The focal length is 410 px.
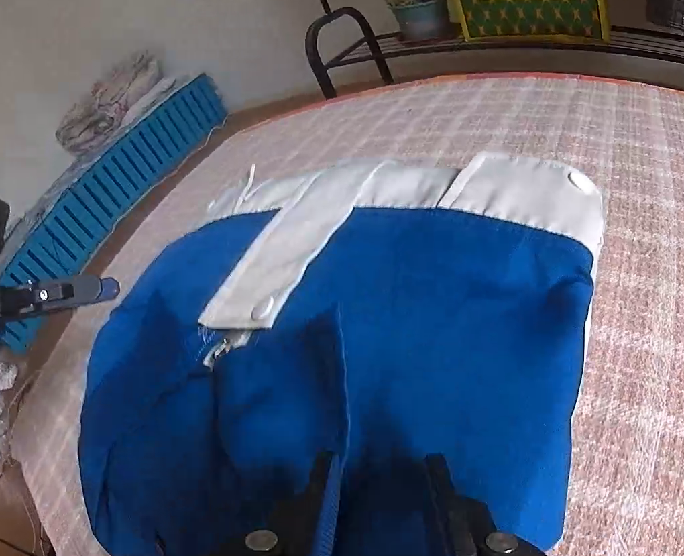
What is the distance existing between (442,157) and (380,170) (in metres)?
0.112

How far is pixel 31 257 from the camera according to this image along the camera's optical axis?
4.537 ft

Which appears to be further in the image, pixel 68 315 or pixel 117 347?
pixel 68 315

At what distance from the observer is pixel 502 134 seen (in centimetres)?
33.1

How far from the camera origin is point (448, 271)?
0.569 ft

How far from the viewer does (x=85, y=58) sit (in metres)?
2.022

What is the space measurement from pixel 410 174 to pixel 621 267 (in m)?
0.131

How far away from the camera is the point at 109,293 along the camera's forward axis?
255 mm

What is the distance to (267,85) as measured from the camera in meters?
1.874

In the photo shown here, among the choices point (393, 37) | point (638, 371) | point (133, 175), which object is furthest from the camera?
point (133, 175)

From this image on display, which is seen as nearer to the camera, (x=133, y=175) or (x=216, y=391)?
(x=216, y=391)

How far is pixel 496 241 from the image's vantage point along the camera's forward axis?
174 millimetres

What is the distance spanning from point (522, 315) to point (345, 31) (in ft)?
5.452

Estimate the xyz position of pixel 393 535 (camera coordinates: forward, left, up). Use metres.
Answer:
(0.110, -0.015, -0.079)

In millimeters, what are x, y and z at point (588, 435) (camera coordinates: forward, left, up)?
(140, -102, -62)

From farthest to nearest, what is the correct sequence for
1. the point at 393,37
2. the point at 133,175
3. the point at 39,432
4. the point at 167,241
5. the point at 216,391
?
1. the point at 133,175
2. the point at 393,37
3. the point at 167,241
4. the point at 39,432
5. the point at 216,391

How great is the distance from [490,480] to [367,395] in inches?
2.18

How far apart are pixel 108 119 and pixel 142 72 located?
31.8cm

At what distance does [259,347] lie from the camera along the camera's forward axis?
0.612ft

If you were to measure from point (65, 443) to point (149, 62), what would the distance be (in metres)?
2.251

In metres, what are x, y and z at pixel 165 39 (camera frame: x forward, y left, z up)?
(1.821, 0.948, 1.324)

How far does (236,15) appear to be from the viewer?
62.48 inches

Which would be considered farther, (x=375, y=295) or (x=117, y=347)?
(x=117, y=347)
